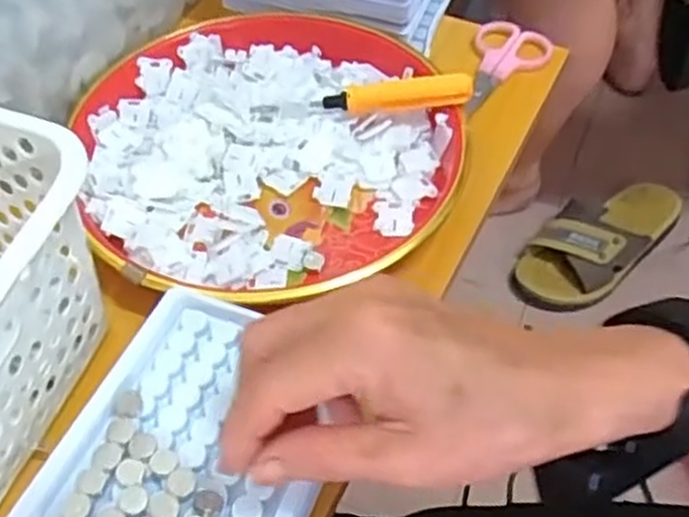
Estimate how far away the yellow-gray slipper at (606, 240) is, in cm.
100.9
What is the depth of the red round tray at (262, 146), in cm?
44.2
